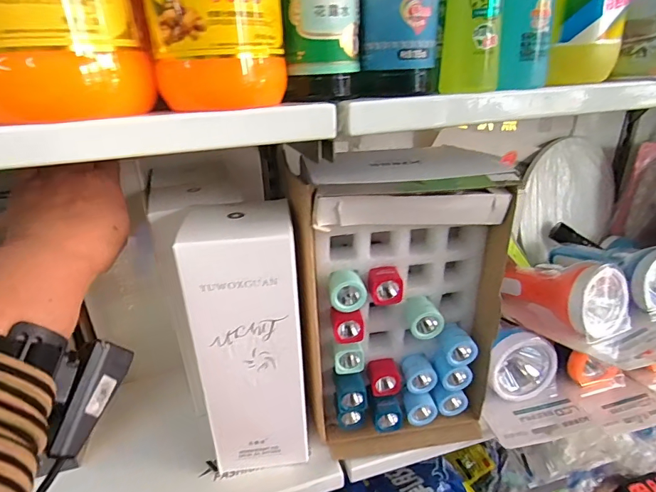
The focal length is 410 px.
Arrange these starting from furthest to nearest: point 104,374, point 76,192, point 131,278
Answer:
point 131,278 > point 76,192 > point 104,374

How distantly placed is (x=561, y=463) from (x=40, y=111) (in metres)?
0.720

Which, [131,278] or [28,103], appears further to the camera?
[131,278]

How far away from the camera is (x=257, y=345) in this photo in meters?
0.324

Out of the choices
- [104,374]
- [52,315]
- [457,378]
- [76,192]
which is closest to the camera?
[52,315]

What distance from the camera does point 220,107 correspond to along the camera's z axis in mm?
236

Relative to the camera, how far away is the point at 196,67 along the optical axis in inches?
8.70

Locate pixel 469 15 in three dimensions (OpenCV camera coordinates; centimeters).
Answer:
(8.4, -13.8, 24.2)

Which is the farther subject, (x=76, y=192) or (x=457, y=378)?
(x=457, y=378)

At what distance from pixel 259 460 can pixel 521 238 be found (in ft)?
1.584

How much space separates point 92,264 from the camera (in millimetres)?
275

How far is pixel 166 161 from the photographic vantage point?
0.483 meters

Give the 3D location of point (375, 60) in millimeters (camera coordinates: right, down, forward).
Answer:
(29, -115, 252)

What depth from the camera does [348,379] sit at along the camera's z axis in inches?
14.77

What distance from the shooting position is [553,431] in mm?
403

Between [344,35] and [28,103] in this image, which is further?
[344,35]

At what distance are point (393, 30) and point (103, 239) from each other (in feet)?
0.779

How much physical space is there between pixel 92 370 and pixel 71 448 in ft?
0.146

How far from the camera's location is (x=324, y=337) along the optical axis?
378 millimetres

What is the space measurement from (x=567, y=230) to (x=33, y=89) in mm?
667

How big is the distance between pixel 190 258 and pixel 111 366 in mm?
86

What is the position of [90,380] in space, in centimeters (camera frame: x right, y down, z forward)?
(-14.8, 8.4, 25.4)

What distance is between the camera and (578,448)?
23.82 inches
